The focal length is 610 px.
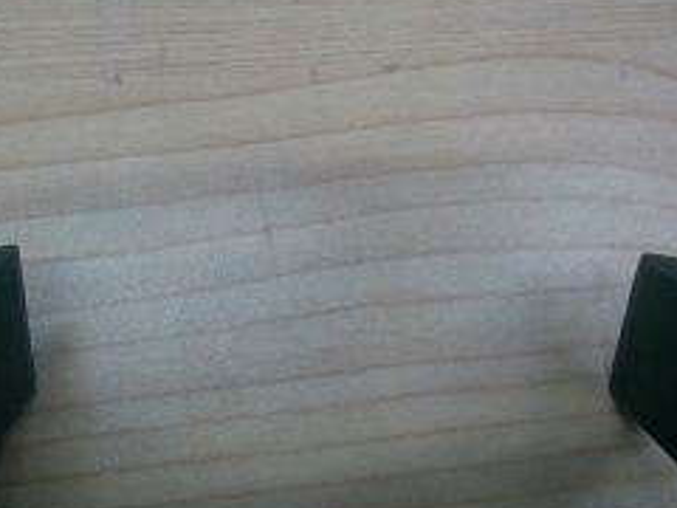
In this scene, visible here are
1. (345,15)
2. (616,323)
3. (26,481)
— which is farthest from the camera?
(345,15)

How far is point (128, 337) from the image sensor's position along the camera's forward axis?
0.099 metres

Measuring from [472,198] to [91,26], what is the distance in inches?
3.41

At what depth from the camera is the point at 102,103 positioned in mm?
118

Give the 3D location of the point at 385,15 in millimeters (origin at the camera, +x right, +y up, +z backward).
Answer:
(10, 52, -135)

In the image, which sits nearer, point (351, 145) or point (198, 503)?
point (198, 503)

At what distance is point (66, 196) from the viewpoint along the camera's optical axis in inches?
4.27

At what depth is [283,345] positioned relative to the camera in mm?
102

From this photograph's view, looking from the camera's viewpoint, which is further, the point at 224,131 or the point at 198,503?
the point at 224,131

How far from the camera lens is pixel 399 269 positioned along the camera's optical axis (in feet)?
0.361

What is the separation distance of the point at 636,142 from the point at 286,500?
9.5 centimetres

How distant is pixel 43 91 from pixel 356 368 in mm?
82

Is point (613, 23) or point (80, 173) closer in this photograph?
point (80, 173)

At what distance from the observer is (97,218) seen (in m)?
0.107

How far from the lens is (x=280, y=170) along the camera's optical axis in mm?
116

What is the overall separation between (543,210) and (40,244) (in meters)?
0.092

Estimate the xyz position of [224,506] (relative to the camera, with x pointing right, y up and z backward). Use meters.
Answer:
(-0.017, -0.038, -0.090)

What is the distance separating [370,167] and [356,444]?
51 millimetres

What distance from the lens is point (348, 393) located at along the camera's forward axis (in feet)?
0.327

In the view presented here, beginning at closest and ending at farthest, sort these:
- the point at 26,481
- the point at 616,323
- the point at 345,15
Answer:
the point at 26,481 < the point at 616,323 < the point at 345,15

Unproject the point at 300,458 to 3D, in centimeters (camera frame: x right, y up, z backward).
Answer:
(-0.6, -3.2, -9.5)

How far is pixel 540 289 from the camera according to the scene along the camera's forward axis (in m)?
0.111
